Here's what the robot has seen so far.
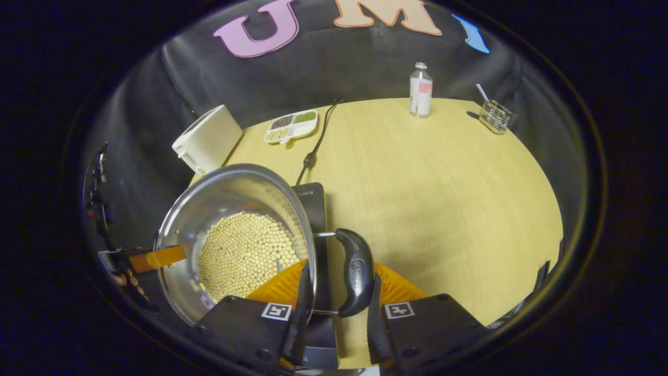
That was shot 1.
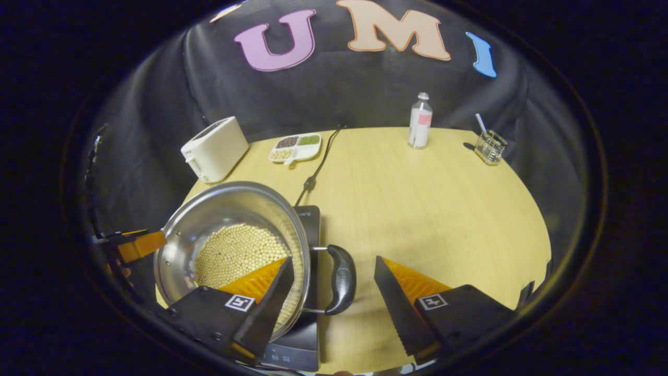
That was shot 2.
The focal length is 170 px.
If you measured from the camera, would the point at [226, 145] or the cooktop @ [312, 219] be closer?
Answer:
the cooktop @ [312, 219]
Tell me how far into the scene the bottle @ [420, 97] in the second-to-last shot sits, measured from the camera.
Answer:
34.2 cm
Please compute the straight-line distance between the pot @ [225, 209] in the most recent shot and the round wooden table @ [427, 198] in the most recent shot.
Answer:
40.4 cm
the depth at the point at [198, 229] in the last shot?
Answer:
22.4 cm
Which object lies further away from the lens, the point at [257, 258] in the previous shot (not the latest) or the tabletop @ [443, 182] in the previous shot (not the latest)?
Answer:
the tabletop @ [443, 182] in the previous shot (not the latest)
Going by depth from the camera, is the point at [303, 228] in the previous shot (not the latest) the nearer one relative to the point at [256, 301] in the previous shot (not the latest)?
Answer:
no
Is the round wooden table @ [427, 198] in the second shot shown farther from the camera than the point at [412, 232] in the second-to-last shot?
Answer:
yes
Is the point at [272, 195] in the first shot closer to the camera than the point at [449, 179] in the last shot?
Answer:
yes
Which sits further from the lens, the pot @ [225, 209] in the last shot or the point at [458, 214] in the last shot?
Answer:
the point at [458, 214] in the last shot
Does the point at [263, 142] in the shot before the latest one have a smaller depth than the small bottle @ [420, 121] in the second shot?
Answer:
no
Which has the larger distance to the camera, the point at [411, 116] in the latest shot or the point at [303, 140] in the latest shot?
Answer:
the point at [303, 140] in the latest shot
